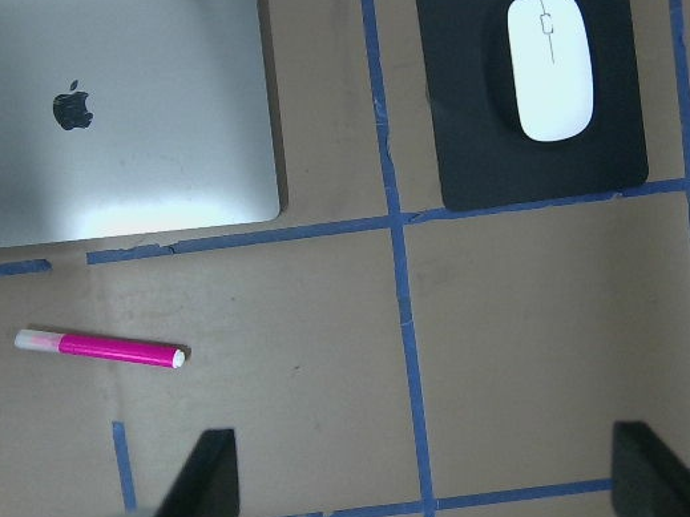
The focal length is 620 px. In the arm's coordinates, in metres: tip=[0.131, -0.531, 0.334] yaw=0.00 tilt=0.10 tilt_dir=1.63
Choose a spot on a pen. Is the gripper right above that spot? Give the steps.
Pen: pixel (99, 348)
Going straight down, the gripper lands at: (394, 282)
Gap right in the picture ≈ -0.239 m
Gap up in the picture ≈ -0.048 m
Picture right, in the arm's axes = (cos(yaw), sin(yaw)) = (cos(0.00), sin(0.00)) = (1.000, 0.000)
Picture up, in the arm's axes = (-sin(yaw), cos(yaw)) = (0.000, 1.000)
Move = gap right × picture right + gap up × picture up = -0.239 × (1.000, 0.000) + (-0.048) × (0.000, 1.000) = (-0.239, -0.048) m
Target = tip + move = (0.131, -0.531) + (-0.239, -0.048) = (-0.108, -0.579) m
Distance to move = √((-0.239)² + (-0.048)²) = 0.244 m
Lined up (within 0.02 m)? 0.244 ≥ 0.02, so no
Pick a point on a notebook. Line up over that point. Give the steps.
Notebook: pixel (108, 97)
Going straight down, the gripper lands at: (394, 282)
Gap right in the picture ≈ -0.222 m
Gap up in the picture ≈ 0.152 m
Picture right, in the arm's axes = (cos(yaw), sin(yaw)) = (cos(0.00), sin(0.00)) = (1.000, 0.000)
Picture up, in the arm's axes = (-sin(yaw), cos(yaw)) = (0.000, 1.000)
Move = gap right × picture right + gap up × picture up = -0.222 × (1.000, 0.000) + 0.152 × (0.000, 1.000) = (-0.222, 0.152) m
Target = tip + move = (0.131, -0.531) + (-0.222, 0.152) = (-0.091, -0.379) m
Distance to move = √((-0.222)² + 0.152²) = 0.269 m
Lined up to begin with (within 0.02 m)? 0.269 ≥ 0.02, so no
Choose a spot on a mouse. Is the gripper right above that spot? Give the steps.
Mouse: pixel (549, 67)
Going straight down, the gripper lands at: (394, 282)
Gap right in the picture ≈ 0.119 m
Gap up in the picture ≈ 0.164 m
Picture right, in the arm's axes = (cos(yaw), sin(yaw)) = (cos(0.00), sin(0.00)) = (1.000, 0.000)
Picture up, in the arm's axes = (-sin(yaw), cos(yaw)) = (0.000, 1.000)
Move = gap right × picture right + gap up × picture up = 0.119 × (1.000, 0.000) + 0.164 × (0.000, 1.000) = (0.119, 0.164) m
Target = tip + move = (0.131, -0.531) + (0.119, 0.164) = (0.250, -0.367) m
Distance to move = √(0.119² + 0.164²) = 0.203 m
Lined up (within 0.02 m)? 0.203 ≥ 0.02, so no
